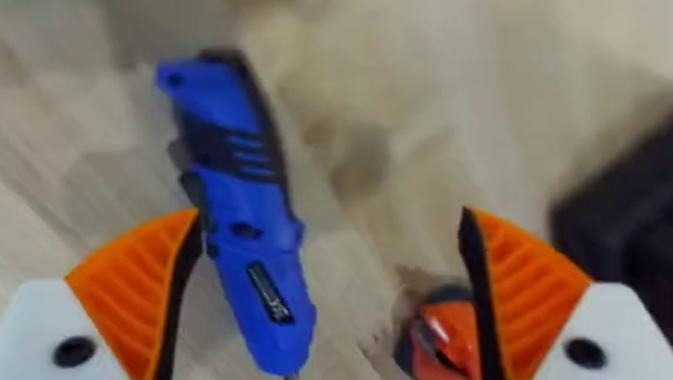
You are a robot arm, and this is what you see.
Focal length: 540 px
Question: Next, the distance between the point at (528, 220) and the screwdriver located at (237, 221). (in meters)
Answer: Straight line: 0.253 meters.

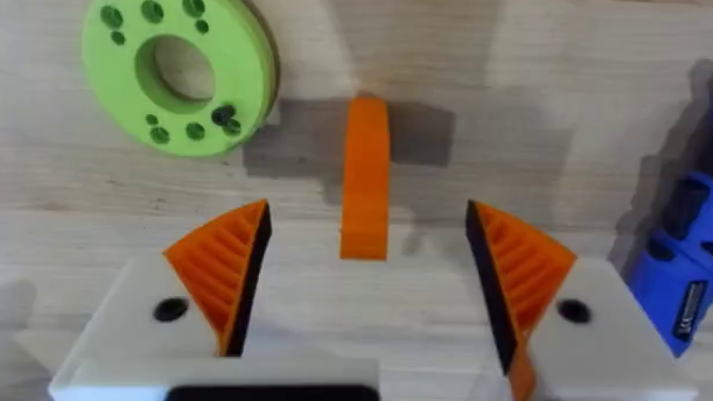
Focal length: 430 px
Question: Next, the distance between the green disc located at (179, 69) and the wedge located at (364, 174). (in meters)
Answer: Straight line: 0.118 meters.

